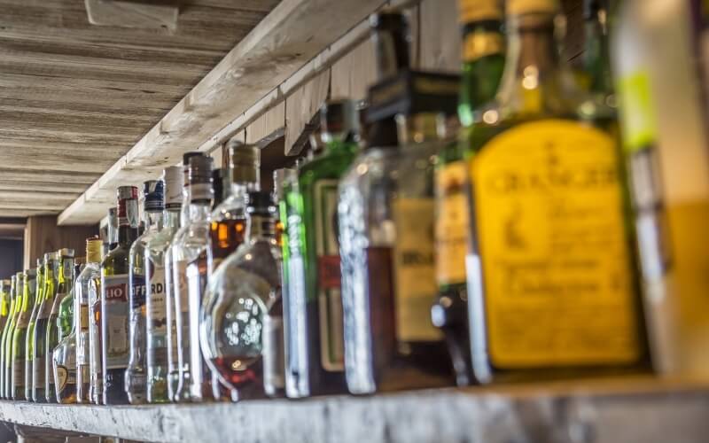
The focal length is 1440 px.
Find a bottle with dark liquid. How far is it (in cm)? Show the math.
Pixel: (117, 301)
Edges: (110, 404), (126, 186)
Size in pixels = √((126 − 110)² + (404 − 186)²) = 219 px
True size ≈ 30.7 cm
Depth = focal length × true size ÷ size in pixels = 1440 × 30.7 ÷ 219 = 201.9 cm
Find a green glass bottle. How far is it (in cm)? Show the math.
Pixel: (53, 317)
Edges: (48, 400), (67, 248)
Size in pixels = √((67 − 48)² + (400 − 248)²) = 153 px
True size ≈ 29.3 cm
Depth = focal length × true size ÷ size in pixels = 1440 × 29.3 ÷ 153 = 275.8 cm
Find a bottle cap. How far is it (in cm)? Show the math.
Pixel: (339, 120)
Edges: (329, 141), (348, 98)
Size in pixels = √((348 − 329)² + (141 − 98)²) = 47 px
True size ≈ 4.8 cm
Depth = focal length × true size ÷ size in pixels = 1440 × 4.8 ÷ 47 = 147.1 cm
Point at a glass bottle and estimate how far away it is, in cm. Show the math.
Pixel: (320, 261)
Edges: (309, 394), (331, 102)
Size in pixels = √((331 − 309)² + (394 − 102)²) = 293 px
True size ≈ 29.5 cm
Depth = focal length × true size ÷ size in pixels = 1440 × 29.5 ÷ 293 = 145.0 cm
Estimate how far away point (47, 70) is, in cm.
225.5
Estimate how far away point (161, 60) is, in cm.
220.5
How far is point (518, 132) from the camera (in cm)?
120.9
